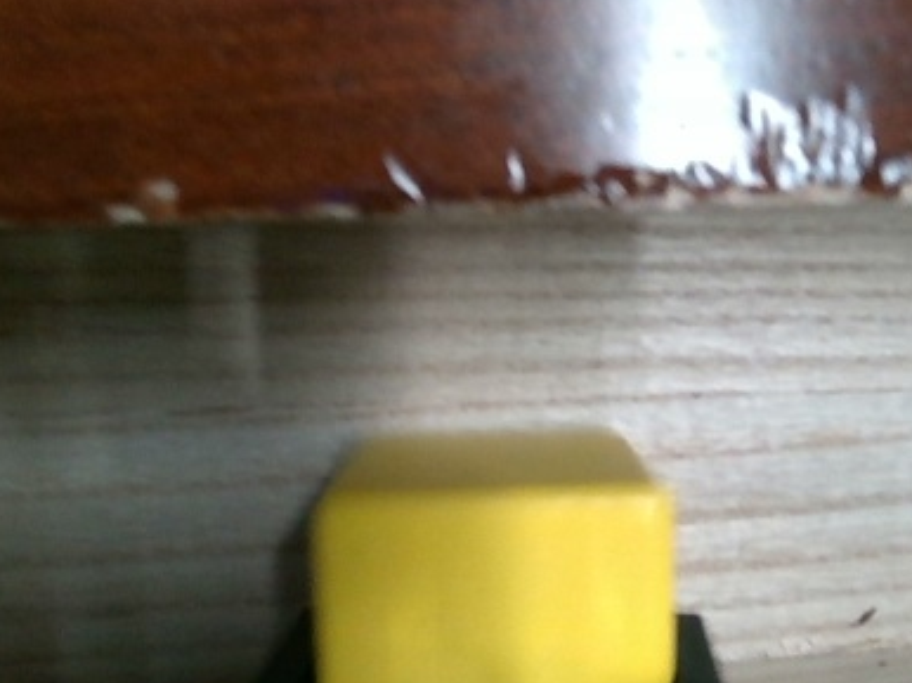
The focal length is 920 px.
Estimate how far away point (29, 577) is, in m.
0.16
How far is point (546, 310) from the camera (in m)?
0.17
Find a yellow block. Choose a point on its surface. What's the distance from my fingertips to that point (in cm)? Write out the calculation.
Where the fingertips would meet: pixel (508, 662), depth ≈ 16.4 cm
Yellow block: pixel (492, 573), depth ≈ 12.2 cm
Ahead = object depth − fingertip depth = 12.2 − 16.4 = -4.2 cm
Right of the fingertips ≈ 0.1 cm
Down from the fingertips ≈ -2.7 cm
Straight-line distance = √(ahead² + right² + down²) = √((-4.2)² + 0.1² + (-2.7)²) = 5.0 cm
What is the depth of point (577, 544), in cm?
12.3
